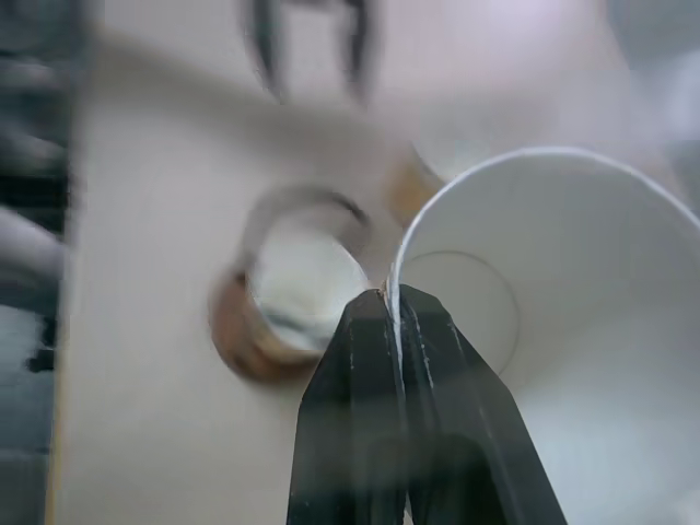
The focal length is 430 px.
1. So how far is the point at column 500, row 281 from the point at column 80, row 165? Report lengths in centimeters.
32.9 centimeters
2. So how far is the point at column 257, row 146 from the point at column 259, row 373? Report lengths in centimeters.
20.3 centimeters
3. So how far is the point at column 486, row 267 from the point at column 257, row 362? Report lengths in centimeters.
21.8 centimeters
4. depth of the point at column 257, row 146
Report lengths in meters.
0.395 meters
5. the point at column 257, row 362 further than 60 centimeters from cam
Nope
